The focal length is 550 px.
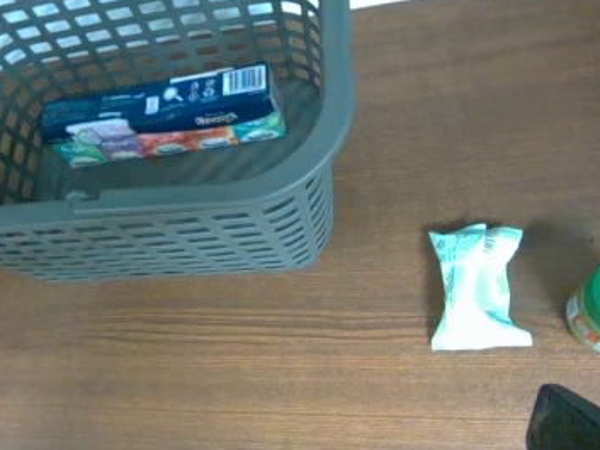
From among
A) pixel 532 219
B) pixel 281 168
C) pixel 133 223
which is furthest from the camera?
pixel 532 219

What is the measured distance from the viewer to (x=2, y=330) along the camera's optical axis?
623 mm

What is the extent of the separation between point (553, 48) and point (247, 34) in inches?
13.50

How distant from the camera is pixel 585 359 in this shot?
51.3cm

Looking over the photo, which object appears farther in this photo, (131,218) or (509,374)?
(509,374)

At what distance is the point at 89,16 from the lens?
21.89 inches

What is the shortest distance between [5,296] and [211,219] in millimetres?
398

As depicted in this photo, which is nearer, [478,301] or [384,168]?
[478,301]

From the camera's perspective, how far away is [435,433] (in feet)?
1.67

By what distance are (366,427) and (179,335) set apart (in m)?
0.21

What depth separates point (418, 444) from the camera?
0.51m

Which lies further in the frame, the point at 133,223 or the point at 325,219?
the point at 325,219

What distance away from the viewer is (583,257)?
0.55 metres

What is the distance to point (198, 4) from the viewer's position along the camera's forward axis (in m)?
0.55

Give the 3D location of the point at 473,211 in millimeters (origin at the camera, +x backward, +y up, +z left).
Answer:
(-582, 14, -175)

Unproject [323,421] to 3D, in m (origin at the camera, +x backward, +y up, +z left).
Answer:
(-0.528, -0.186, -0.021)

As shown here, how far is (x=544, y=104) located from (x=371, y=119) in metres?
0.18

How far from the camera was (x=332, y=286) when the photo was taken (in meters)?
0.58

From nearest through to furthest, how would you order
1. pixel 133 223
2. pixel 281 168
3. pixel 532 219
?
pixel 281 168 < pixel 133 223 < pixel 532 219

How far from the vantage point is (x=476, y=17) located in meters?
0.67

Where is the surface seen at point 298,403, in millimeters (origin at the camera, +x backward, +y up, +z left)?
(-538, -172, 3)

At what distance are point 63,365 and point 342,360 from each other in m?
0.31

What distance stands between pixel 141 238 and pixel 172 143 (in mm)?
221
